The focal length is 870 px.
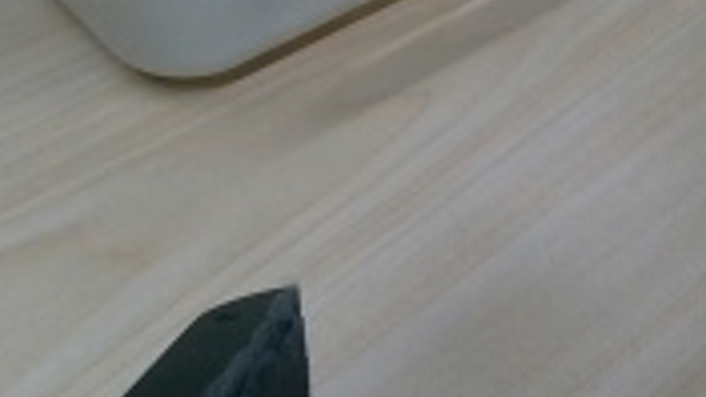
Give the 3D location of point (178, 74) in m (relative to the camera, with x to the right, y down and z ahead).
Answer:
(-0.041, -0.029, 0.225)

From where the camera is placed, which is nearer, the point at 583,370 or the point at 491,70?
the point at 583,370

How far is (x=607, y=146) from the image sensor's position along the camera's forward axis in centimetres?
21.4

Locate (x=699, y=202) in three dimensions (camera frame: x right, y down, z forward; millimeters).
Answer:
(83, 0, 199)

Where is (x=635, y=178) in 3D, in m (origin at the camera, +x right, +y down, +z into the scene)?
(0.069, -0.005, 0.206)

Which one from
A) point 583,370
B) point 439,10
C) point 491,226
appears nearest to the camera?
point 583,370

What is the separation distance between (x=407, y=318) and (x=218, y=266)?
43mm

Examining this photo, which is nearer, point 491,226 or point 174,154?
point 491,226

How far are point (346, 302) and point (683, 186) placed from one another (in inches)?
3.41

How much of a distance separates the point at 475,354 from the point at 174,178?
0.274ft

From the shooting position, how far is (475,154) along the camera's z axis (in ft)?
0.702

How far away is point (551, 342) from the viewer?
6.96 inches

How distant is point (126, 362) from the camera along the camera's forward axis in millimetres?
182

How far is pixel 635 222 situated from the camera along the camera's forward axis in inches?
7.75

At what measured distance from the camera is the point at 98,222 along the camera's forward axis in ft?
0.677

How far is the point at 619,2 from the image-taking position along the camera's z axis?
0.251 m

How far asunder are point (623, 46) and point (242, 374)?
0.186m

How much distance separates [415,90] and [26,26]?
0.344ft

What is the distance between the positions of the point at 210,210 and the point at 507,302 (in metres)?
0.071

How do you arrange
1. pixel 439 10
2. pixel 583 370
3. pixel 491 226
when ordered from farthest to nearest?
pixel 439 10 > pixel 491 226 > pixel 583 370

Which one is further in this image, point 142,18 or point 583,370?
point 142,18

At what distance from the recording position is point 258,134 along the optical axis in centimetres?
22.2

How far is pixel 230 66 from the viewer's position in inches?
9.01
